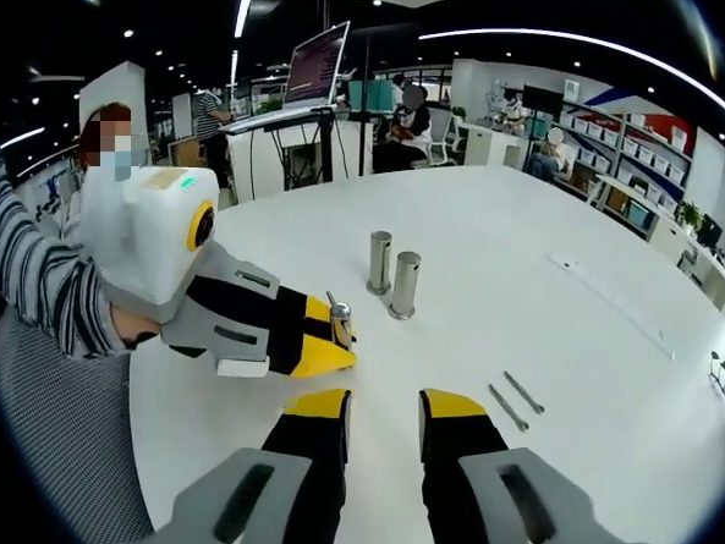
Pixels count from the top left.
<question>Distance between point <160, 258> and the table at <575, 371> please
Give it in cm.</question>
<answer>The distance is about 32.6 centimeters.</answer>
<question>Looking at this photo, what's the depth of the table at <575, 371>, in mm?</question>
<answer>The depth is 176 millimeters.</answer>
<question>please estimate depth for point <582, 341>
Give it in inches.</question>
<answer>About 8.0 inches from the camera.</answer>
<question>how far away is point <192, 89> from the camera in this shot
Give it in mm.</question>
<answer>I'd say 3270 millimeters.</answer>
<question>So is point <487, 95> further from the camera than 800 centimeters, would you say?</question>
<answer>nope</answer>
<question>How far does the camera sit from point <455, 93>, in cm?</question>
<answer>Point <455, 93> sits about 456.4 centimeters away.</answer>
